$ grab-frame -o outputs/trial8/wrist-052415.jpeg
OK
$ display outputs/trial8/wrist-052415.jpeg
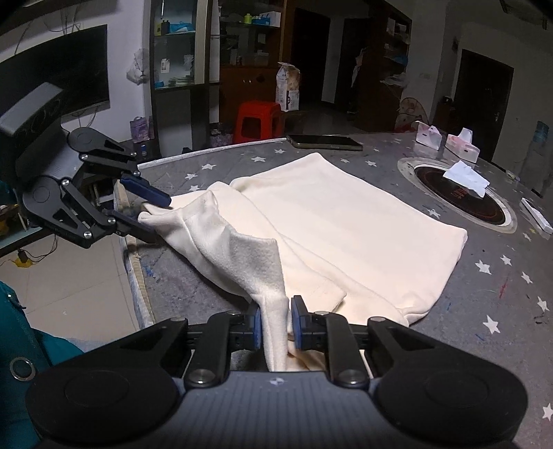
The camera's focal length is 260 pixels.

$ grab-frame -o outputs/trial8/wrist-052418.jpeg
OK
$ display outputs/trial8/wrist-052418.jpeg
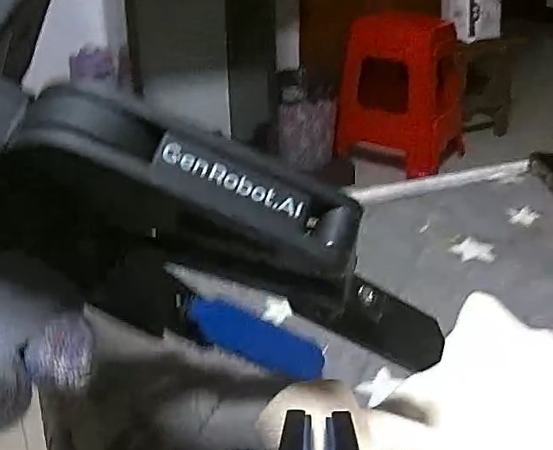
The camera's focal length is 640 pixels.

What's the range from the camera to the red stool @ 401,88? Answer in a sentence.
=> The distance from the camera to the red stool @ 401,88 is 1989mm.
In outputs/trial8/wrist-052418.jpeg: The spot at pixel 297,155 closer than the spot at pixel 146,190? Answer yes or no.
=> No
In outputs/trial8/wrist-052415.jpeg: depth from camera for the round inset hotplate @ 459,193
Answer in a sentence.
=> From the look of it, the round inset hotplate @ 459,193 is 435mm from the camera.
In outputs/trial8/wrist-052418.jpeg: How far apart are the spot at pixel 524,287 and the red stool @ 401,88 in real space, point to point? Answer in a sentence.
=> A straight line from the spot at pixel 524,287 to the red stool @ 401,88 would be 1744mm long.
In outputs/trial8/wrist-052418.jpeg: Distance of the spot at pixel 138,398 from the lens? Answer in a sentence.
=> The range from the camera to the spot at pixel 138,398 is 266mm.
